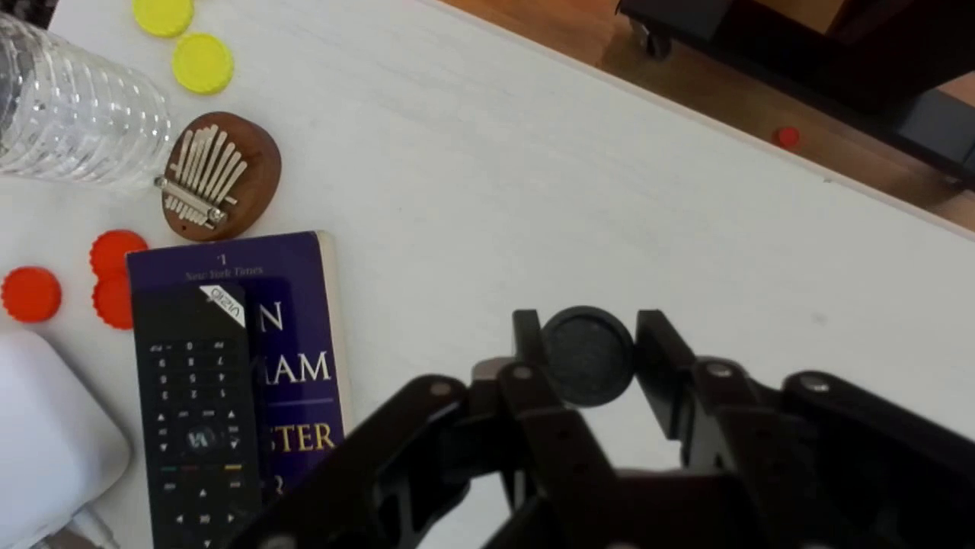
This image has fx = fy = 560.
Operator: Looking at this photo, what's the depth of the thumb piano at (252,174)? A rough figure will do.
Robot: Approx. 29 cm
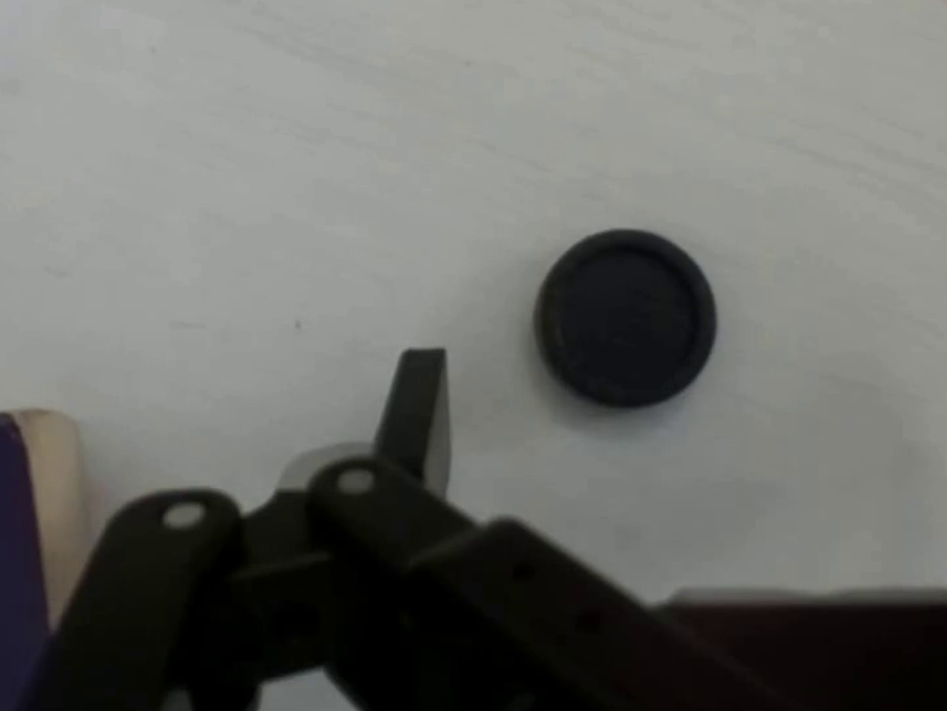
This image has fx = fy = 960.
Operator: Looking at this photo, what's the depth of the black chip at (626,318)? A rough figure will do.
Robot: Approx. 17 cm
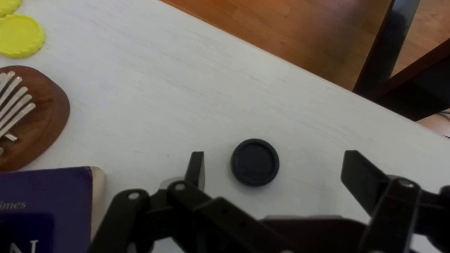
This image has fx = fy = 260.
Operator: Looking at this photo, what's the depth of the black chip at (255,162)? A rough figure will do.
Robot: Approx. 17 cm
